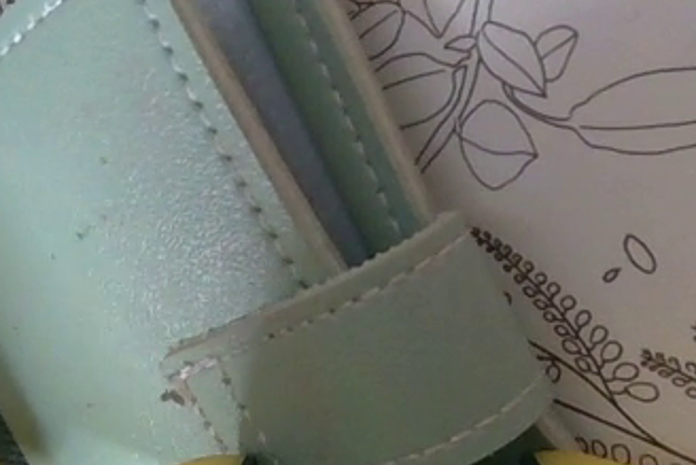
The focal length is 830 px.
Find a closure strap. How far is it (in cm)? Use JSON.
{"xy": [387, 376], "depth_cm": 7.9}
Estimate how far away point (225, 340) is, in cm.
8.6
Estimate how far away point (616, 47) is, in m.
0.08
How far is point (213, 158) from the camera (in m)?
0.08
